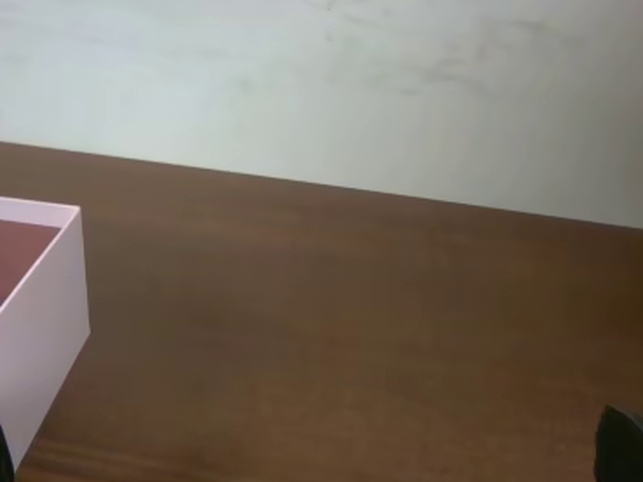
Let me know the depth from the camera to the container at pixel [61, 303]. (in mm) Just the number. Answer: 300
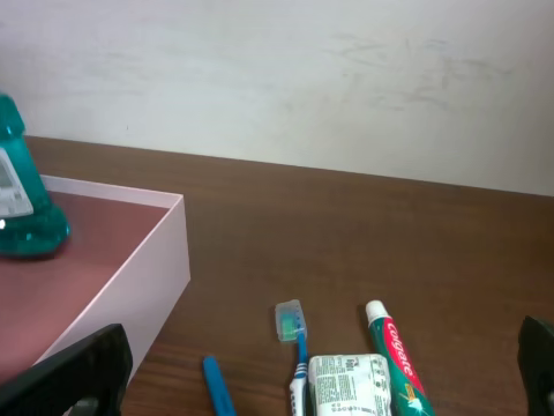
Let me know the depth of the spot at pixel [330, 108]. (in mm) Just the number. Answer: 571
